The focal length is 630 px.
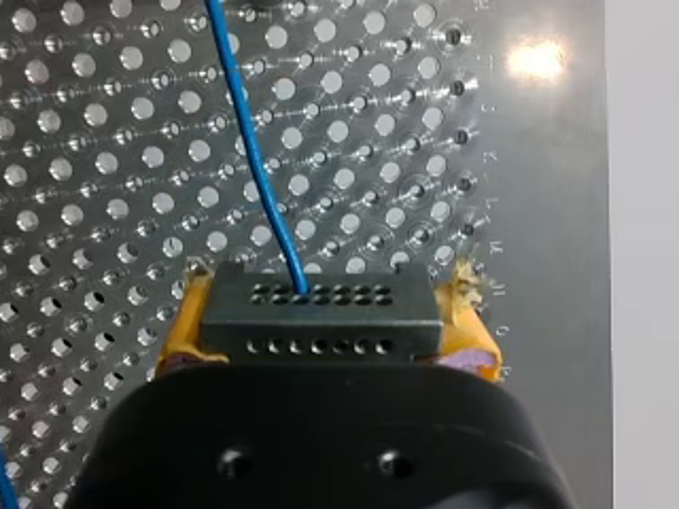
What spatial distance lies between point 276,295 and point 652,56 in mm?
225

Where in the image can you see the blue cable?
[257,179]

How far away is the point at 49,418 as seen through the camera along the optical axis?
300 mm

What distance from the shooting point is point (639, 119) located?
0.275 m

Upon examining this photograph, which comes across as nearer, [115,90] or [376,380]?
[376,380]

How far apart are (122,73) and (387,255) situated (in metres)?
0.136

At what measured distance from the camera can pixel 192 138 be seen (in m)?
0.269

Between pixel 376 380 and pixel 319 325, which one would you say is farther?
pixel 319 325

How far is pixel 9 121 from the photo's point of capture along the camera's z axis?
0.265 meters

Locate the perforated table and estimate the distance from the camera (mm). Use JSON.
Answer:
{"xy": [30, 160], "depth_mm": 269}

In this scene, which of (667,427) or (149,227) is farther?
(667,427)

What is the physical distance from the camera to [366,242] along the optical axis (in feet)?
0.927

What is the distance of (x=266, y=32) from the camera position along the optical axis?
10.18 inches

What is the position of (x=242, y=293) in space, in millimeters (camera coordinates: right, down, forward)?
(-18, 7, 119)

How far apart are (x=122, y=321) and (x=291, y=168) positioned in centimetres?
10.6

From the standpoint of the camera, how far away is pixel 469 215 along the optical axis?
28.0 centimetres

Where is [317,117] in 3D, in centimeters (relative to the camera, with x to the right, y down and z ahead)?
(-0.9, -5.8, 26.8)

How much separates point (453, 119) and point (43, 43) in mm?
171

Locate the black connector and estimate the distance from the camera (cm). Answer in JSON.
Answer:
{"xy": [317, 312], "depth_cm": 11.4}

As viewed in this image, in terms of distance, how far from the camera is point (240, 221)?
0.914 feet
